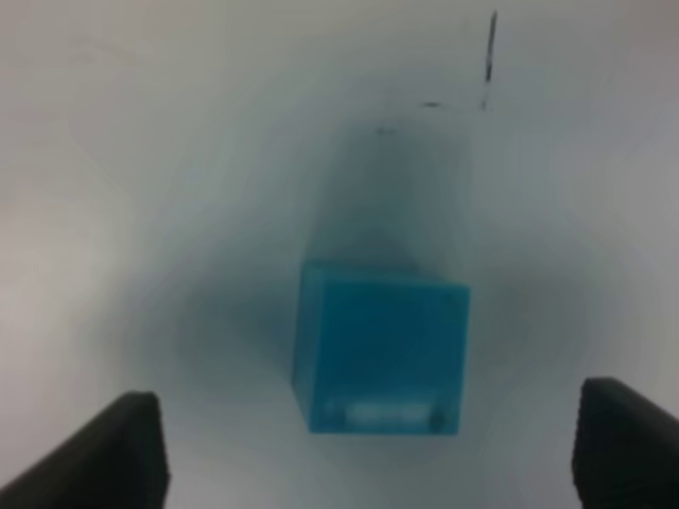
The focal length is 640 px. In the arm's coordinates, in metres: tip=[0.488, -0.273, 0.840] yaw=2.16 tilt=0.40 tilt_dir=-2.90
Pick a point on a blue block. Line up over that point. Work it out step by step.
Blue block: at (380, 345)
Spot straight below the gripper: (325, 375)
Gap right in the picture ≈ 0.013 m
Gap up in the picture ≈ 0.007 m
Picture right, in the arm's axes = (cos(yaw), sin(yaw)) = (cos(2.16), sin(2.16)) = (-0.556, 0.831)
Picture up, in the arm's axes = (-sin(yaw), cos(yaw)) = (-0.831, -0.556)
Move = gap right * picture right + gap up * picture up = 0.013 * (-0.556, 0.831) + 0.007 * (-0.831, -0.556) = (-0.013, 0.007) m
Goal = tip + move = (0.488, -0.273) + (-0.013, 0.007) = (0.475, -0.266) m
Length of the move = sqrt((-0.013)^2 + 0.007^2) = 0.015 m
Lined up before moving (within 0.02 m)? 0.015 < 0.02, so yes
